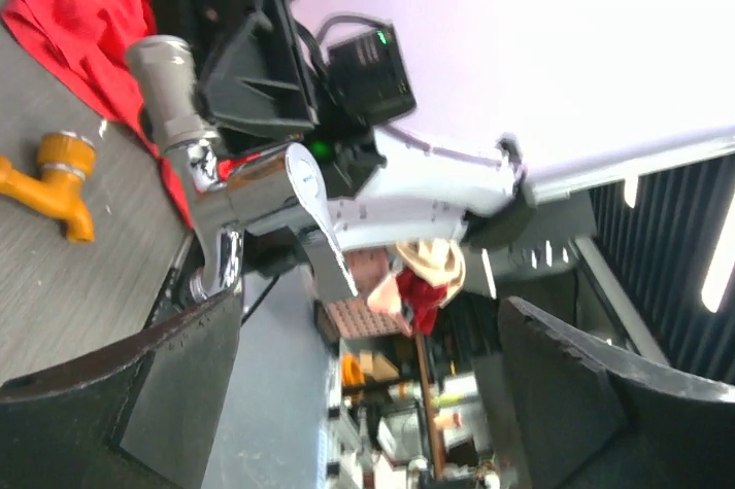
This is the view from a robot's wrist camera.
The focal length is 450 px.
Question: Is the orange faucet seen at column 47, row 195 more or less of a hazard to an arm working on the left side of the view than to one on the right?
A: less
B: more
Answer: B

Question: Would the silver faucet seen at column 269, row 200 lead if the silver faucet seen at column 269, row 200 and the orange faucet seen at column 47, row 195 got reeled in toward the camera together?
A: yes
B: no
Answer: A

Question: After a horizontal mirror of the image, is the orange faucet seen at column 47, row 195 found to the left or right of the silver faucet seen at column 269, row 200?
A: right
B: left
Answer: A

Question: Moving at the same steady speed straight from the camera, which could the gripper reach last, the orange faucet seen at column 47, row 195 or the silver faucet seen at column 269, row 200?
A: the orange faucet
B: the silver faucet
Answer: A

